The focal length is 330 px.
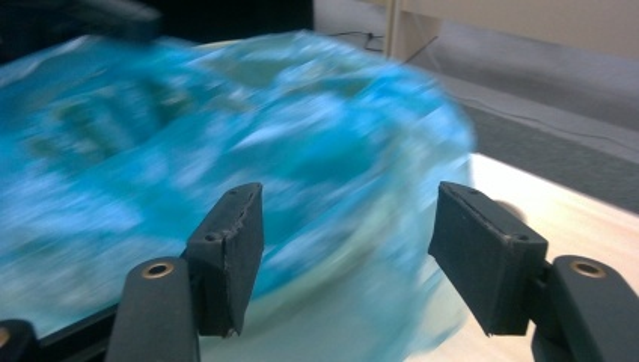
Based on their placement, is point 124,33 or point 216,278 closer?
point 216,278

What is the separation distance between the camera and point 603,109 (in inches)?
57.86

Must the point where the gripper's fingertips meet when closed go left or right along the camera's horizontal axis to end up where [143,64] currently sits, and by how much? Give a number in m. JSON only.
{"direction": "left", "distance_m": 0.121}

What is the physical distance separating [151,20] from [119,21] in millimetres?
18

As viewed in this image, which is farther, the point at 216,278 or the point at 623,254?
the point at 623,254

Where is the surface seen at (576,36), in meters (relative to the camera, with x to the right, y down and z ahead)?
(0.962, -0.538, 1.215)

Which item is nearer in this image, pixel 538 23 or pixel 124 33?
pixel 124 33

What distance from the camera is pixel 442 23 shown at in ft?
6.788

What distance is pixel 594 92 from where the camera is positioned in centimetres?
155.7

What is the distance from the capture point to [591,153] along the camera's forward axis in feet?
4.254

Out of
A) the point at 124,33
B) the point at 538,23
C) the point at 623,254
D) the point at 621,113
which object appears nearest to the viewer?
the point at 124,33

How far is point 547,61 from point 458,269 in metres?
2.179

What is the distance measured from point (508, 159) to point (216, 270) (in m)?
1.466

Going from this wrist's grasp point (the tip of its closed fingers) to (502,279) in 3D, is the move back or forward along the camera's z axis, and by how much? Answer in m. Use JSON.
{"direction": "back", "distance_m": 0.042}

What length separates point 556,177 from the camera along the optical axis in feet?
4.025

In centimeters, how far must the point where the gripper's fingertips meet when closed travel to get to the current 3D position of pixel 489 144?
144.9

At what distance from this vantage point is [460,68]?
1.779 metres

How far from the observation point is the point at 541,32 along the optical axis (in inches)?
50.25

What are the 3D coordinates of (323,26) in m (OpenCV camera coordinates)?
(0.030, -1.068, 2.259)

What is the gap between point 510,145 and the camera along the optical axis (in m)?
1.356

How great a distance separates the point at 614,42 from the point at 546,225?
126.1cm

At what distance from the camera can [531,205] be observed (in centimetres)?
37.2

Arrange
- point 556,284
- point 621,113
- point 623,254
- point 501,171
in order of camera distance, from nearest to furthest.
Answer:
point 556,284, point 623,254, point 501,171, point 621,113

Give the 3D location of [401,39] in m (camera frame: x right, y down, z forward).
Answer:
(0.434, -0.739, 1.713)

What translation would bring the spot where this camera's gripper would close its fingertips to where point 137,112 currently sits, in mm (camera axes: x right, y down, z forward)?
(-127, -51, 100)

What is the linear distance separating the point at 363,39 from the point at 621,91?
1.348m

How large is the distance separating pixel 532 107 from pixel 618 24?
0.438 metres
